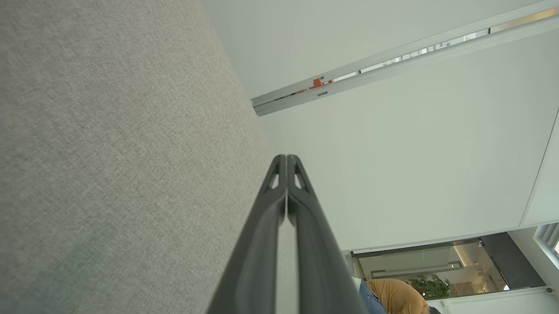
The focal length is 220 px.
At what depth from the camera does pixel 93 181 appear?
0.445 feet

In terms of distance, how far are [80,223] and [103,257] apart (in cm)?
2.6

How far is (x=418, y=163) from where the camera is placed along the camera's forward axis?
0.836 meters

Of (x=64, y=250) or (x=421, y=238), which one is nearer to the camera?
(x=64, y=250)

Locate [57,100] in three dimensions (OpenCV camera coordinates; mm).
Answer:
(-138, -35, 125)

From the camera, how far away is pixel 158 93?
0.651 feet

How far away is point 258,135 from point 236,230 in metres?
0.194

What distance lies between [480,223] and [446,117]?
2.167ft

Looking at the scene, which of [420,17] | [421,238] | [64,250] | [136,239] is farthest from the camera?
[421,238]

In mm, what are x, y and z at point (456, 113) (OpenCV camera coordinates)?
(600, -149, 703)

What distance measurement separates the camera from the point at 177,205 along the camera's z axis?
0.630 ft

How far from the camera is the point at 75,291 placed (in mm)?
118

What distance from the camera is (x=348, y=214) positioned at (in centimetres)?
104.5

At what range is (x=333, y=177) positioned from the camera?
36.32 inches

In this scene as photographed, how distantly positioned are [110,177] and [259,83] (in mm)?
632

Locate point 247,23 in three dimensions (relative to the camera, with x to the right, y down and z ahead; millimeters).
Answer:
(-96, -396, 615)

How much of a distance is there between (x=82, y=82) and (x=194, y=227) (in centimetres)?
14.5

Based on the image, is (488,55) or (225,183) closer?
(225,183)

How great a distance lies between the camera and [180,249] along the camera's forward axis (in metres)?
0.186

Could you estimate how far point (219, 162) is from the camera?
263mm

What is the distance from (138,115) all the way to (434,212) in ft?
3.941

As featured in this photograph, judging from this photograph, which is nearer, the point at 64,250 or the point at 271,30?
the point at 64,250

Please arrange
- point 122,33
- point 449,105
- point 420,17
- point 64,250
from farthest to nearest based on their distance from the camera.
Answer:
point 449,105
point 420,17
point 122,33
point 64,250
